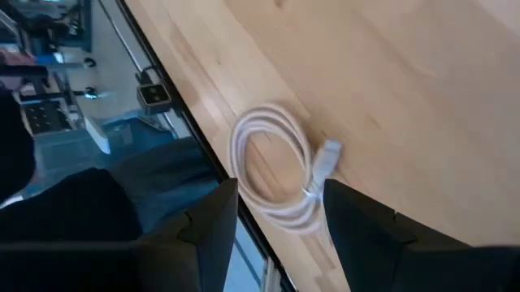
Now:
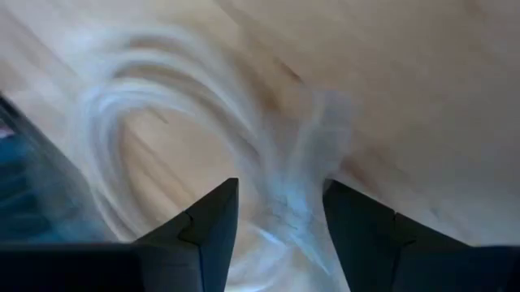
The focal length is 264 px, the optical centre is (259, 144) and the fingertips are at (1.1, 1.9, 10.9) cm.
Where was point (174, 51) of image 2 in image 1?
[276, 112]
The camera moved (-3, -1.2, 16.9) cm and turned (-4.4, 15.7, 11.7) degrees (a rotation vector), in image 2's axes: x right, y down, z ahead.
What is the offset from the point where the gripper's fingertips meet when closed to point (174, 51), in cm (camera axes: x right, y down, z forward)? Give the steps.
Match in image 1: (276, 112)
Lens distortion: small
Without the rotation = (276, 112) rotated by (4.4, -15.7, -11.7) degrees = (194, 95)
Disparity in y = 95 - 51 = 44 px
Pixels from centre = 95 - 144 = -49 px
Depth = (focal length * move down - pixels from centre * move ahead) / disparity = (264 * (-1.2) - (-49) * 16.9) / 44 = (-316.8 - (-828.1)) / 44 = 511.3 / 44 = 11.6 cm
Right of the camera = (x - centre x) * depth / focal length = (174 - 259) * 11.6 / 264 = -3.7 cm
Down from the camera = (y - centre y) * depth / focal length = (51 - 144) * 11.6 / 264 = -4.1 cm
Offset = (right, down, depth) - fingertips = (-3.7, -4.1, 11.6) - (1.1, 1.9, 10.9) = (-4.8, -6.0, 0.7) cm
Between the fingers? no
